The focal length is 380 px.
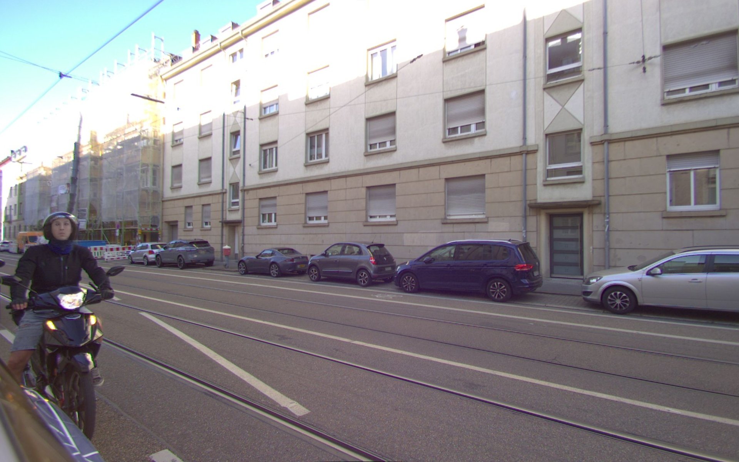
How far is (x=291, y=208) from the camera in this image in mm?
21414

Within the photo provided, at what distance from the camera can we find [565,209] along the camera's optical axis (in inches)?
507

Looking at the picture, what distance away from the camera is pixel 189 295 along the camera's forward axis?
10.6 metres

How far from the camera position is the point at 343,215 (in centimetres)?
1899

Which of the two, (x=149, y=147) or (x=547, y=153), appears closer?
(x=547, y=153)

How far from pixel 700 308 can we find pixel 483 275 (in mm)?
4493

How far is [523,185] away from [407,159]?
5131 mm

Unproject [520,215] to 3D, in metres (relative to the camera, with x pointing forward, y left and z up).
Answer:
(13.80, -5.63, 0.49)

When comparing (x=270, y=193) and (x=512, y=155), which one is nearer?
(x=512, y=155)

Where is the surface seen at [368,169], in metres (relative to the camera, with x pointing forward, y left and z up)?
(17.99, -0.21, 2.72)

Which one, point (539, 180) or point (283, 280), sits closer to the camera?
point (539, 180)

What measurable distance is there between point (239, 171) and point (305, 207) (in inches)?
265

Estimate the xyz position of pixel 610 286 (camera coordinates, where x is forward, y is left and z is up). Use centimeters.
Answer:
(882, -567, -127)

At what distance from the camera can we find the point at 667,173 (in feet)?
36.9

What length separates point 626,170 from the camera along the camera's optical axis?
11.9m

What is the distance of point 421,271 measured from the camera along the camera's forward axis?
11.7 metres

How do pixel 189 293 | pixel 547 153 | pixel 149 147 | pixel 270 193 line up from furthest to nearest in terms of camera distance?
1. pixel 149 147
2. pixel 270 193
3. pixel 547 153
4. pixel 189 293

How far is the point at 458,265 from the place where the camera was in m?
11.0

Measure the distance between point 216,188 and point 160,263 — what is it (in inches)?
244

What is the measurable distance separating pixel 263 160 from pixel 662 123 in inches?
767

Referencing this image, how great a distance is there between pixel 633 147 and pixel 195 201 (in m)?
26.2

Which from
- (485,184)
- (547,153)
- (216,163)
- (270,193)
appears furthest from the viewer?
(216,163)

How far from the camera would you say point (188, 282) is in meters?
14.0
